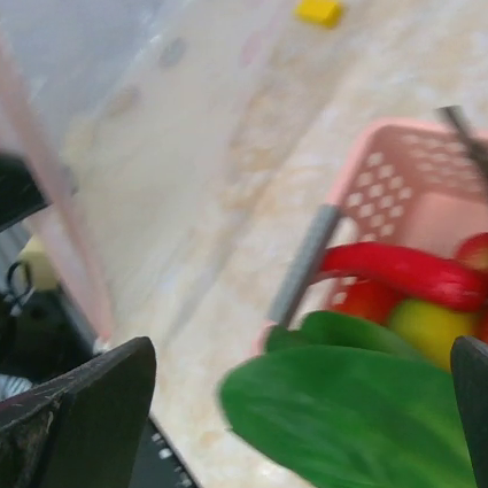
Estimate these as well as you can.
**The basket at pixel (x=405, y=200) should sit in the middle of the final image. Adding canvas is not allowed, only trimming: which side, right or left?**
left

**To fix the centring error on the basket at pixel (x=405, y=200), should the camera be rotated left or right?**
right

